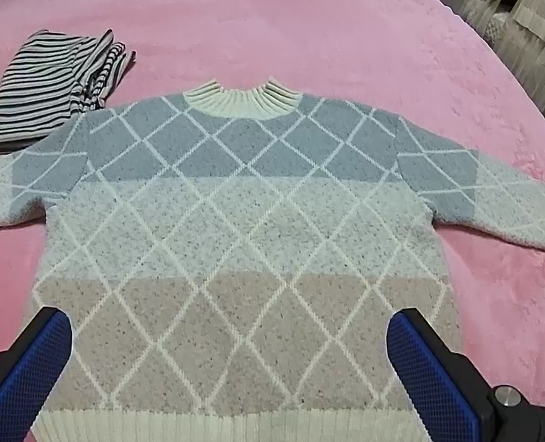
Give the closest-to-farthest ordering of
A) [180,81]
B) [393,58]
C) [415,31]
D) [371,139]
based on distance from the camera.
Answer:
[371,139] < [180,81] < [393,58] < [415,31]

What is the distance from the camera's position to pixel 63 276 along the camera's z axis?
1.179 ft

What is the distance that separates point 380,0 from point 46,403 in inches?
43.52

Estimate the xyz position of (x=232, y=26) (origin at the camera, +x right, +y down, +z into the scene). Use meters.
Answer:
(-0.078, -0.415, 0.754)

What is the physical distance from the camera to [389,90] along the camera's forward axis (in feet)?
2.028

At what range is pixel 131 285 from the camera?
370 millimetres

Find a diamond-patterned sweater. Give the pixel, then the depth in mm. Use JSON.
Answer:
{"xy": [233, 254], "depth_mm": 398}

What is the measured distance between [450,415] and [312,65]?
0.661 meters

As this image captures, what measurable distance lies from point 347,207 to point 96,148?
33.1cm

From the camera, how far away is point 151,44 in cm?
69.1

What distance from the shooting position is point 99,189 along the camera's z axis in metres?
0.435

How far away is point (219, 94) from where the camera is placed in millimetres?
564

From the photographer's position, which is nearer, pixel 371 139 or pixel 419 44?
pixel 371 139

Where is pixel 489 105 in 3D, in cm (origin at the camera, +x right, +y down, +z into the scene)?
(40.9, -20.5, 62.2)

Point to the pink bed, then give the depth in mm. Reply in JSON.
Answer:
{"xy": [290, 28], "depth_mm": 755}

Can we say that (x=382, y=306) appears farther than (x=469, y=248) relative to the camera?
No

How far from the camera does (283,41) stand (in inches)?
28.01

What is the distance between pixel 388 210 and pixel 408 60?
412mm

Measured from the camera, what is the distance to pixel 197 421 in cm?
29.8
